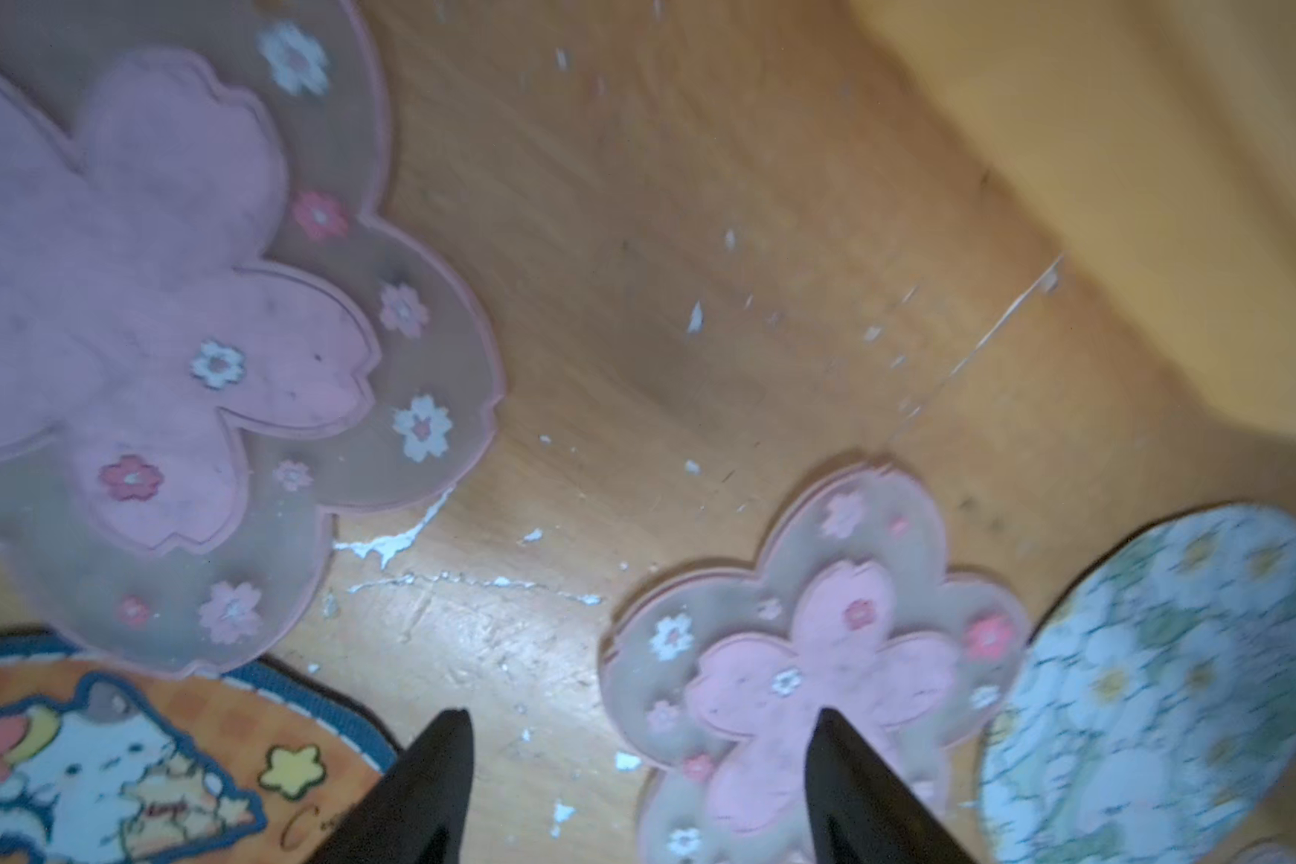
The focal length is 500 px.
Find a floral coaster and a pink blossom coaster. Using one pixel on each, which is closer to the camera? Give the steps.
Floral coaster: at (1155, 720), depth ≈ 21.0 cm
Pink blossom coaster: at (847, 627), depth ≈ 16.6 cm
Comparison: 16.6 < 21.0
Closer to the camera: pink blossom coaster
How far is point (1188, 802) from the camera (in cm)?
22.9
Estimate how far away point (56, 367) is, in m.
0.11
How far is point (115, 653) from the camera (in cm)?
12.3
